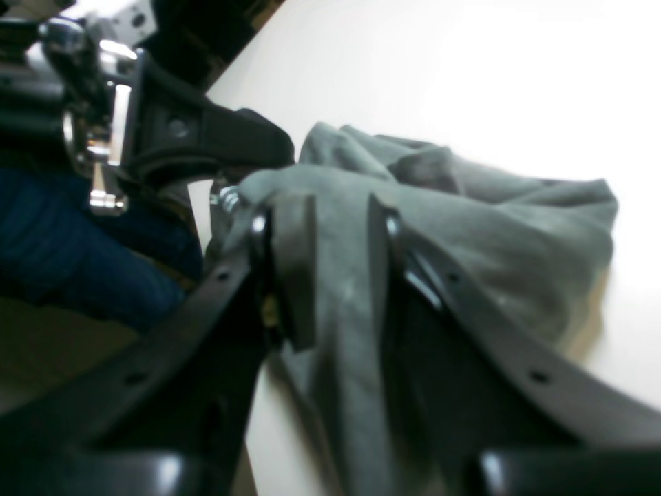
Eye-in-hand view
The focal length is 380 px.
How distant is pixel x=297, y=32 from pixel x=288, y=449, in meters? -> Best guess: 0.47 meters.
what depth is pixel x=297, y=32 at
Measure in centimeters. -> 48 centimeters.
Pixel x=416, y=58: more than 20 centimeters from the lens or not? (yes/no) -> Yes
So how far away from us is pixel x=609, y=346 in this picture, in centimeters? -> Around 15 centimeters.
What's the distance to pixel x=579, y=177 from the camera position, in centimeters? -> Maybe 19 centimeters.
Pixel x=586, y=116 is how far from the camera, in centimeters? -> I'd estimate 20 centimeters.
